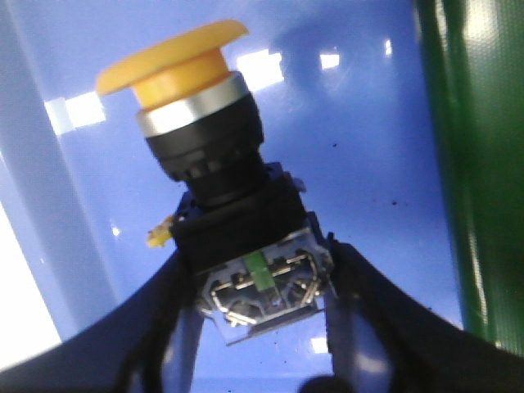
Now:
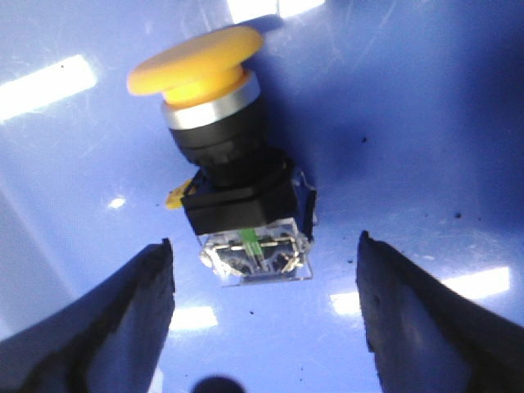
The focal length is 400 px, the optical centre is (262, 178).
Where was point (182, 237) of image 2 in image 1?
hidden
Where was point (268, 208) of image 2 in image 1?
moved
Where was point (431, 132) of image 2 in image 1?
[377, 146]
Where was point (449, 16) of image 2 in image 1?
[388, 74]
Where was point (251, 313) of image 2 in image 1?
hidden
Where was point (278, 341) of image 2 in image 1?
hidden
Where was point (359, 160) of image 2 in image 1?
[331, 163]
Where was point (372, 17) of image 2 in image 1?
[343, 70]
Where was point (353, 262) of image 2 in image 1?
hidden
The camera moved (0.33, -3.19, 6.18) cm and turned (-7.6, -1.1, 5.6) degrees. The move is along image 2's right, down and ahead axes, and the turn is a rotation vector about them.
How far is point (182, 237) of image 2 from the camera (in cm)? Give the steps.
Same point in image 1: hidden, so can't triangulate
Estimated depth ≈ 16.7 cm
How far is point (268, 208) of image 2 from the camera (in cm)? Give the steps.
Same point in image 1: it moved, so can't triangulate
Estimated depth ≈ 11.5 cm
